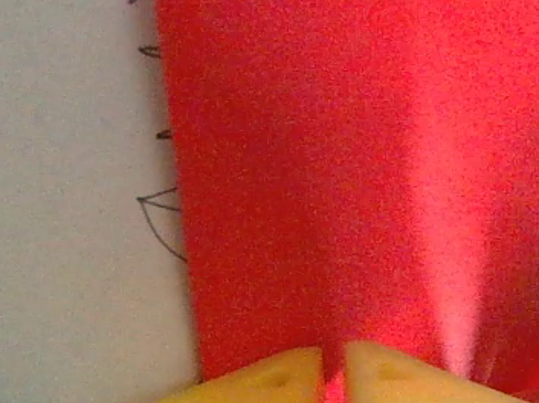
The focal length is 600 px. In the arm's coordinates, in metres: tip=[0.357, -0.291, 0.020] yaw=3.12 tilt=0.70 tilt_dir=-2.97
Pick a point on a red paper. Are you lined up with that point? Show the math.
Red paper: at (385, 92)
Spot straight below the gripper: (325, 367)
Error right in the image ~ 0.009 m
Error up in the image ~ 0.044 m
Image right, in the arm's axes = (cos(yaw), sin(yaw)) = (cos(3.12), sin(3.12)) = (-1.000, 0.022)
Image up, in the arm's axes = (-sin(yaw), cos(yaw)) = (-0.022, -1.000)
Move = error right * image right + error up * image up = 0.009 * (-1.000, 0.022) + 0.044 * (-0.022, -1.000) = (-0.010, -0.044) m
New position = tip + move = (0.357, -0.291) + (-0.010, -0.044) = (0.347, -0.335) m
Length of the move = sqrt((-0.010)**2 + (-0.044)**2) = 0.045 m
Lined up (within 0.02 m)? 0.045 >= 0.02, so no
